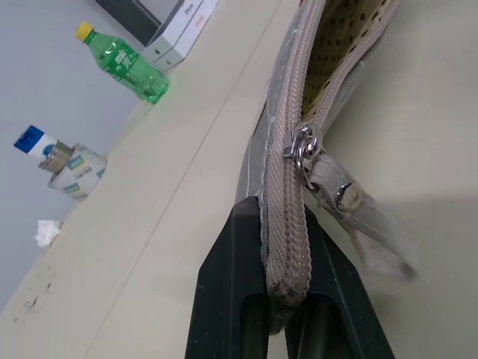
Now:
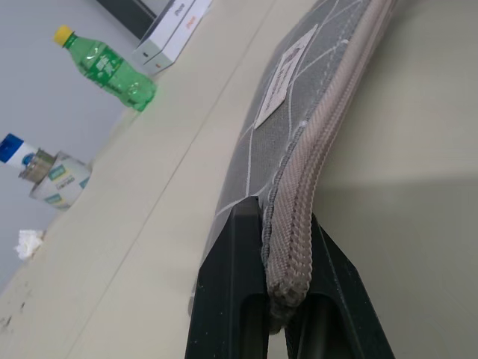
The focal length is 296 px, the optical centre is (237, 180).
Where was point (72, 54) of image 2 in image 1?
[92, 50]
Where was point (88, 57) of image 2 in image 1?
[107, 51]
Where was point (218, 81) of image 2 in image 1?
[235, 68]
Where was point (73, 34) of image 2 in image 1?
[93, 30]
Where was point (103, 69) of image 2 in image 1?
[121, 63]
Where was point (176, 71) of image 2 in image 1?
[188, 65]
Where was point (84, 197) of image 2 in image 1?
[102, 185]
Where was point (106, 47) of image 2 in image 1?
[123, 42]
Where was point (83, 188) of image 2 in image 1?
[100, 178]
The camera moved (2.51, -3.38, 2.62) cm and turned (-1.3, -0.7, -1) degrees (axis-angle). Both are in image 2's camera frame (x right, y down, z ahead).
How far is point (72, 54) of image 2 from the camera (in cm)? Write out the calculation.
Same point in image 1: (92, 50)
Lens distortion: small
Without the rotation = (92, 50) rotated by (1.3, 0.7, 1) degrees = (97, 40)
Shift in x = 97 - 72 = 25 px
Pixels from centre = 97 - 237 = -140 px
Depth = (focal length × move right - pixels from centre × move ahead) / shift = (296 × 2.51 - (-140) × 2.62) / 25 = (742.96 - (-366.8)) / 25 = 1109.76 / 25 = 44.4 cm
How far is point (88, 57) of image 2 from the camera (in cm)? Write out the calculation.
Same point in image 1: (107, 51)
Lens distortion: small
Without the rotation = (107, 51) rotated by (1.3, 0.7, 1) degrees = (112, 41)
Shift in x = 112 - 88 = 24 px
Pixels from centre = 112 - 237 = -125 px
Depth = (focal length × move right - pixels from centre × move ahead) / shift = (296 × 2.51 - (-125) × 2.62) / 24 = (742.96 - (-327.5)) / 24 = 1070.46 / 24 = 44.6 cm
